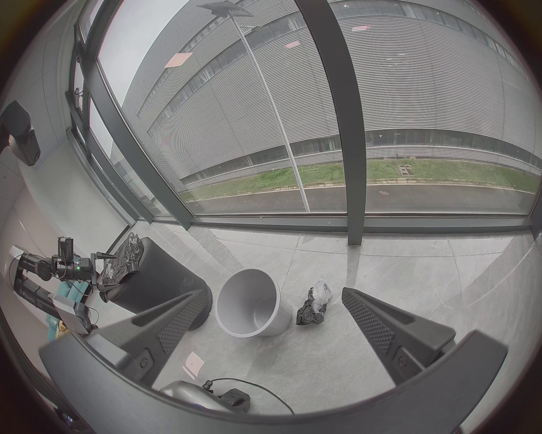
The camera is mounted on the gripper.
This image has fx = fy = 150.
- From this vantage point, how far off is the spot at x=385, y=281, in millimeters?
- 457 millimeters.
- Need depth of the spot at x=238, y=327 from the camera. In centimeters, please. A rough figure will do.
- 41 centimeters.
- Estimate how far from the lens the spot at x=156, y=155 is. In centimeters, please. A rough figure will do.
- 90 centimeters.
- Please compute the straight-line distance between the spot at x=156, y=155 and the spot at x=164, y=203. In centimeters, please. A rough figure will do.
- 43 centimeters.
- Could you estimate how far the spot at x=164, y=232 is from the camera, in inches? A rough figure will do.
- 61 inches.
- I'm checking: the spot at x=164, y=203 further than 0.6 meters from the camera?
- Yes.
